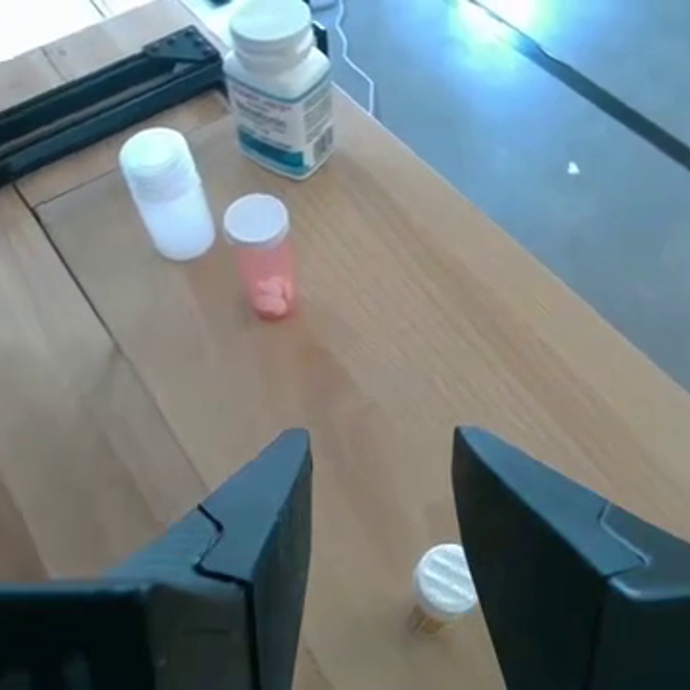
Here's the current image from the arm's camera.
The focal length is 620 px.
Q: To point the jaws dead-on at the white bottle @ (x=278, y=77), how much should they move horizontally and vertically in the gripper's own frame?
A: Left by 4 centimeters, up by 7 centimeters
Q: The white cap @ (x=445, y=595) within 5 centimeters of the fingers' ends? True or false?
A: False
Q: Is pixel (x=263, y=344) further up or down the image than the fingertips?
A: Up
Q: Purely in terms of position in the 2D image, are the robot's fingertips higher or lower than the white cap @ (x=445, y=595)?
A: Higher
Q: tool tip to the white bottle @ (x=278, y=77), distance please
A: 25 centimeters
